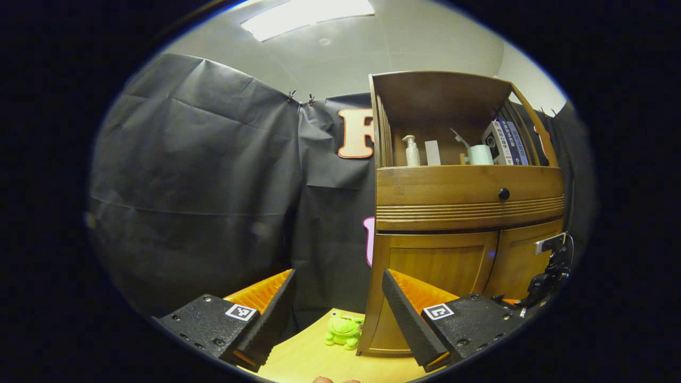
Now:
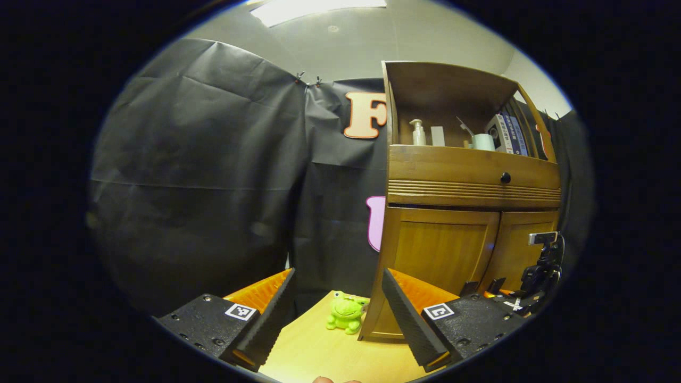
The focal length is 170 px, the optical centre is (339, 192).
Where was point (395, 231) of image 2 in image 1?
[385, 258]
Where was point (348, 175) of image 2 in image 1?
[344, 197]
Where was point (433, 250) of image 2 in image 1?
[427, 275]
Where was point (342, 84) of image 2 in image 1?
[334, 101]
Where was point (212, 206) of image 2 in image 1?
[207, 231]
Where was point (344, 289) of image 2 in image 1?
[343, 307]
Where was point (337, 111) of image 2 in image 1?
[330, 131]
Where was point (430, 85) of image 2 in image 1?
[421, 97]
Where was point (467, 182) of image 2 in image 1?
[461, 203]
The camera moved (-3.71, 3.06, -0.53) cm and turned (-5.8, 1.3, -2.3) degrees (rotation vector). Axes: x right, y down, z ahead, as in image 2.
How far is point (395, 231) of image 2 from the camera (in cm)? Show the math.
Same point in image 1: (385, 258)
Lens distortion: too large to triangulate
Estimated depth ≈ 35.1 cm
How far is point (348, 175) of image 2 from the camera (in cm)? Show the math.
Same point in image 1: (344, 197)
Lens distortion: small
Corrected for the turn = (344, 197) rotated by (5.8, -1.3, 2.3) degrees = (340, 180)
Disparity in x = 340 − 348 = -8 px, too small to triangulate
Estimated depth ≈ 75.3 cm
